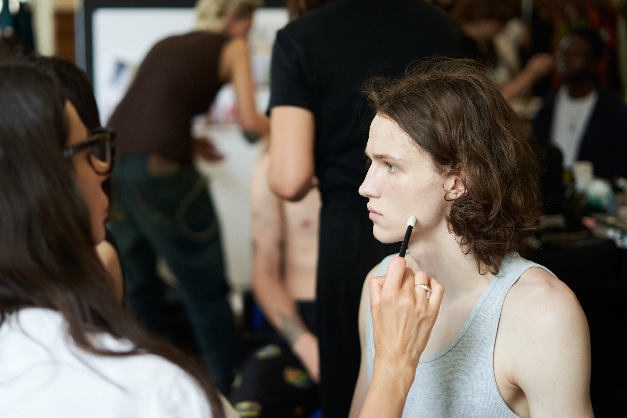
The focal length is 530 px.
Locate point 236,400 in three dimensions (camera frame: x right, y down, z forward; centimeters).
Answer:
(-21, 52, 146)

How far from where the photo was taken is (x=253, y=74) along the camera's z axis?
123 inches

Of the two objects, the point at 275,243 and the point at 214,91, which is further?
the point at 214,91

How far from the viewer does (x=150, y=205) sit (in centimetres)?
208

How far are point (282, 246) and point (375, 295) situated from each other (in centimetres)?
101

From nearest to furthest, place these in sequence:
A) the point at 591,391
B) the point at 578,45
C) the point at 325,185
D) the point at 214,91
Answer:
the point at 325,185 → the point at 591,391 → the point at 214,91 → the point at 578,45

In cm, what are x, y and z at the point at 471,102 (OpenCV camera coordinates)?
(24, -16, 80)

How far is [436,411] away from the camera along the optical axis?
83 cm

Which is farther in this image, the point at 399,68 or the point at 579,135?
the point at 579,135

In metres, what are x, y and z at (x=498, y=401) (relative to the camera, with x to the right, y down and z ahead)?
(0.27, 0.28, 0.77)

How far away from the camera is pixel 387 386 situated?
26.9 inches

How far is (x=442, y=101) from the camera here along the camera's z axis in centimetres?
80

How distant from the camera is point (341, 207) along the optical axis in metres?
1.16

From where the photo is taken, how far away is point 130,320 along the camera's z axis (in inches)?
24.5

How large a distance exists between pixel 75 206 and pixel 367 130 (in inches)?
25.4

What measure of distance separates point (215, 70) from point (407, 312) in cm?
154

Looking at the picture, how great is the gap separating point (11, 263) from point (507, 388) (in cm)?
67

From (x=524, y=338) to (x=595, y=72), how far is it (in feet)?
9.46

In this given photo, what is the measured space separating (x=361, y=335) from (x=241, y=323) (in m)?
0.93

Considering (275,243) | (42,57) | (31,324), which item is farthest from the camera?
(275,243)

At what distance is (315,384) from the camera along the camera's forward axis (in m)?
1.50

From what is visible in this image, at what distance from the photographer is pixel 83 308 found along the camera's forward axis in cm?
59

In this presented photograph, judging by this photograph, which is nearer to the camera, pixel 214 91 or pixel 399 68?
pixel 399 68
